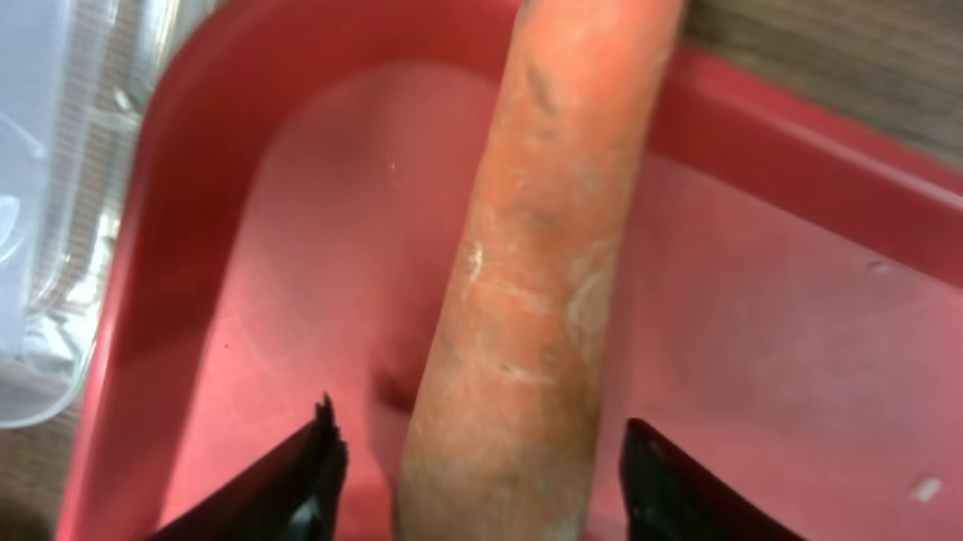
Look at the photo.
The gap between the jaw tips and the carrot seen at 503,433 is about 0.02 m.
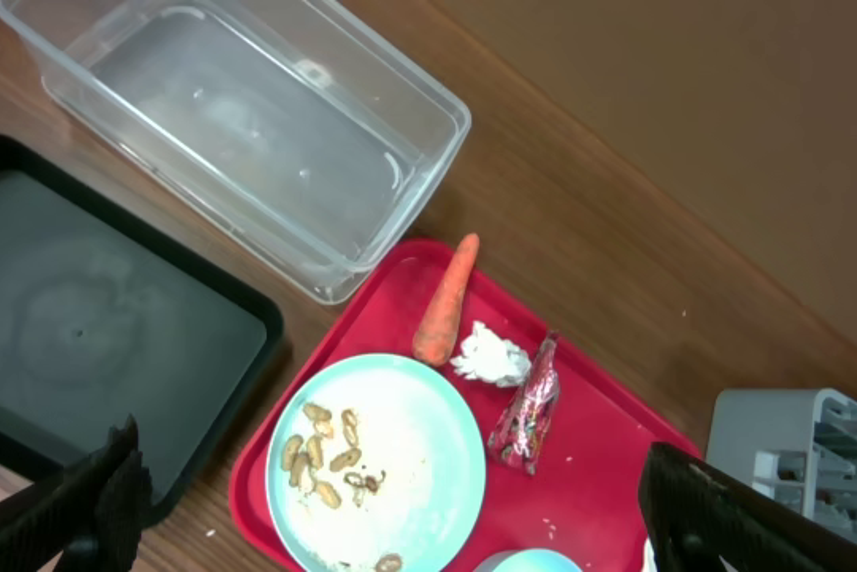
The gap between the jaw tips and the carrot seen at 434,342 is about 0.36 m.
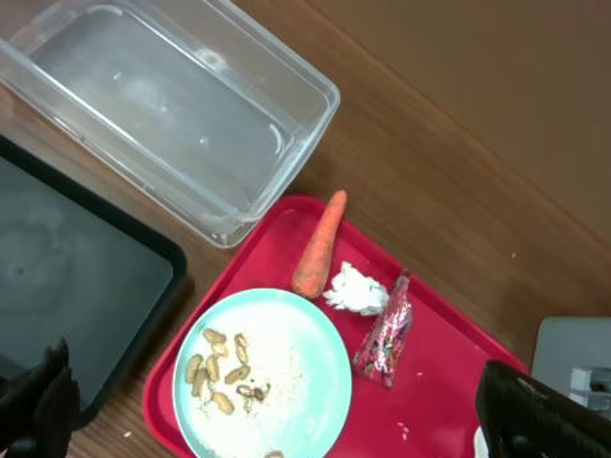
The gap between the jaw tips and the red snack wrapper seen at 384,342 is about 0.42 m.
